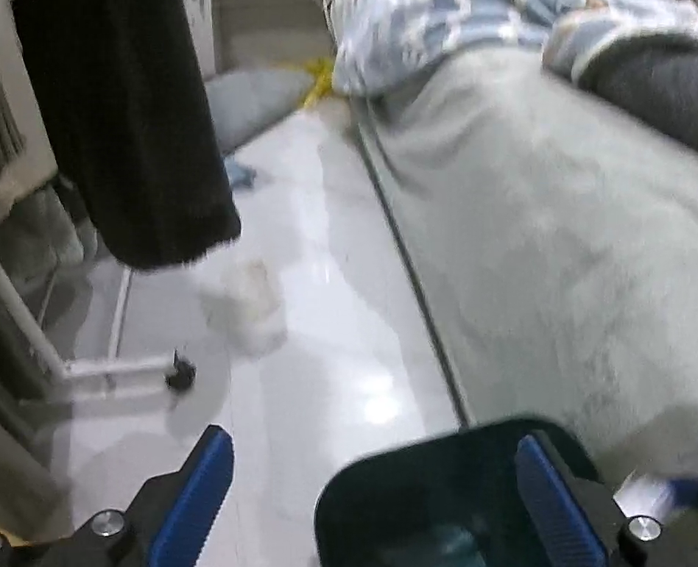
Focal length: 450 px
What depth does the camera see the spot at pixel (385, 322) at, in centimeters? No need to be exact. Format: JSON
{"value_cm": 76}
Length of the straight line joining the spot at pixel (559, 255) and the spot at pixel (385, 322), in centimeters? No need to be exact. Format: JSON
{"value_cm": 43}
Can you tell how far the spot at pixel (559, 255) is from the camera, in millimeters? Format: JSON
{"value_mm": 354}
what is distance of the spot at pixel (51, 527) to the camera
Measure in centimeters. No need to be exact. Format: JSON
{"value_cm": 47}
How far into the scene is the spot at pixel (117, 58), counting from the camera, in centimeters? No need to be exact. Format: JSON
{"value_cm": 28}
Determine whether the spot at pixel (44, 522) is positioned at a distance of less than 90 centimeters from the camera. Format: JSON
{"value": true}
